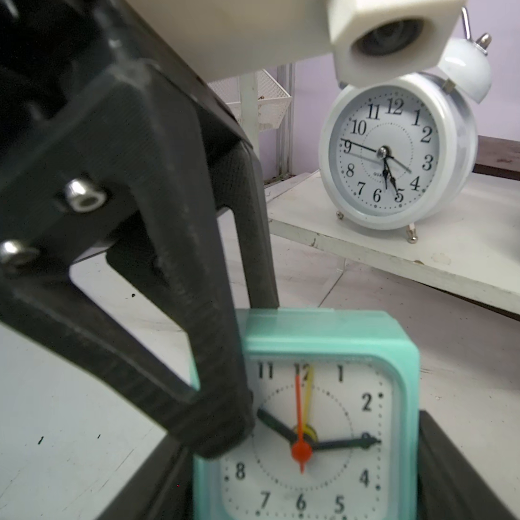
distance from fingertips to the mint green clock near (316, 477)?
approximately 1.7 cm
